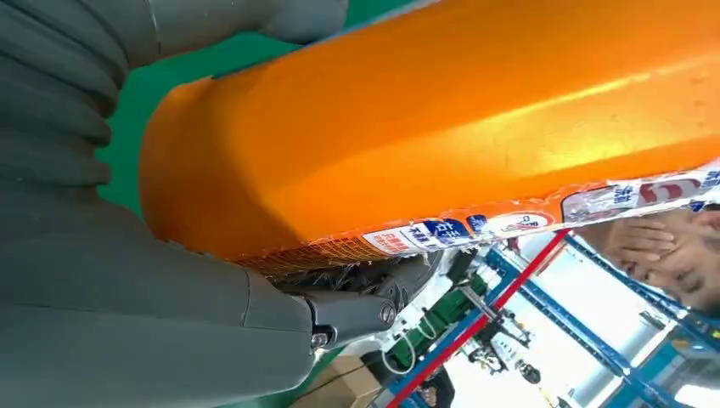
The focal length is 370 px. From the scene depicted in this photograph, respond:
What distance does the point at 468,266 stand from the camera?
43.41 inches

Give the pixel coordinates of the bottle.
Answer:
(441,128)
